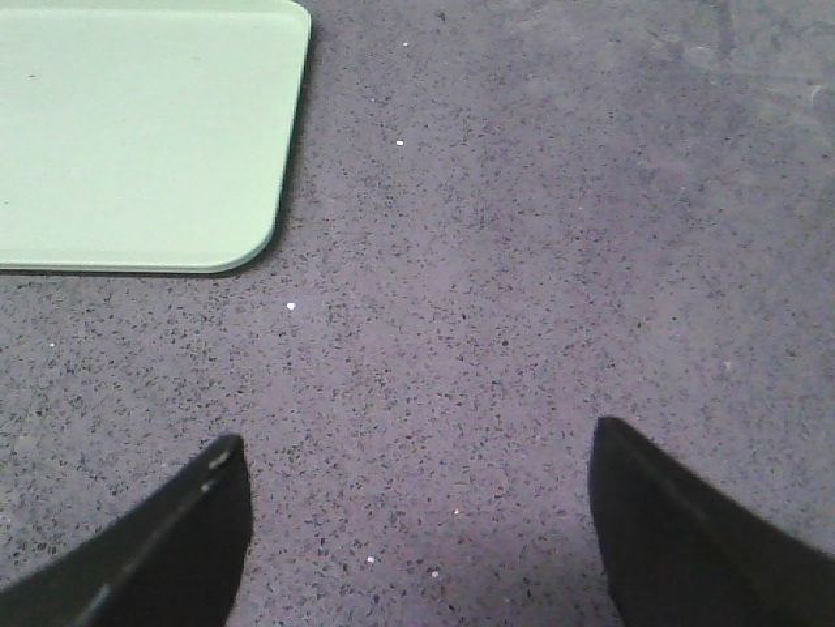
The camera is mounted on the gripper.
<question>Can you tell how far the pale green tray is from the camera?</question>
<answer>426 millimeters</answer>
